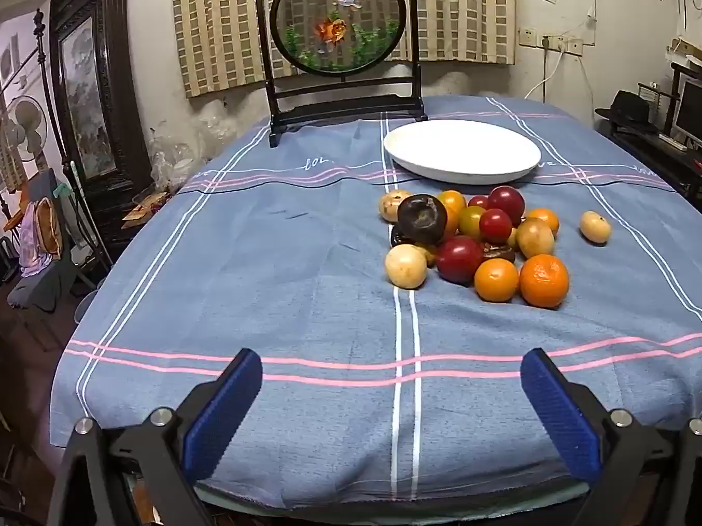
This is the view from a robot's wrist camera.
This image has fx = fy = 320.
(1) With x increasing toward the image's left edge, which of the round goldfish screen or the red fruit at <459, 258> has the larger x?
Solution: the round goldfish screen
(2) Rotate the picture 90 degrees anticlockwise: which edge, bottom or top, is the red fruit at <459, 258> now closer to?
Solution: top
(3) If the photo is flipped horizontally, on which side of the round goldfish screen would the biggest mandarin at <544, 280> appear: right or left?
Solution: left
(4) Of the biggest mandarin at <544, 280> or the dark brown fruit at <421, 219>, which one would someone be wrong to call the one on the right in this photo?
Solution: the dark brown fruit
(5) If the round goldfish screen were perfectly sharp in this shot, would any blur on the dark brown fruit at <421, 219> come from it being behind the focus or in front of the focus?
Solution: in front of the focus
